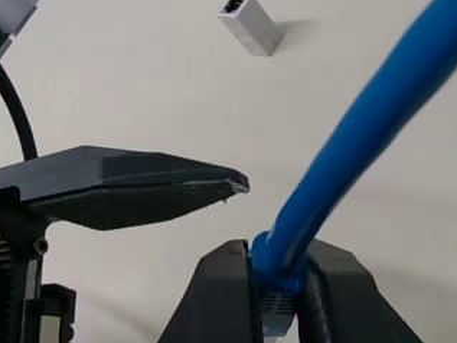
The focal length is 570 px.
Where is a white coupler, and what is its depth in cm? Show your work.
Pixel: (250, 22)
Edge pixels: (227, 2), (276, 48)
Size in the image = √((276 - 227)² + (48 - 2)²) = 67 px
True size ≈ 3.9 cm
Depth = focal length · true size / size in the image = 570 · 3.9 / 67 = 33.2 cm
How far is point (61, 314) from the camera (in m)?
0.175
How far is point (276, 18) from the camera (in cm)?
34.9
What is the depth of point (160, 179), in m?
0.127
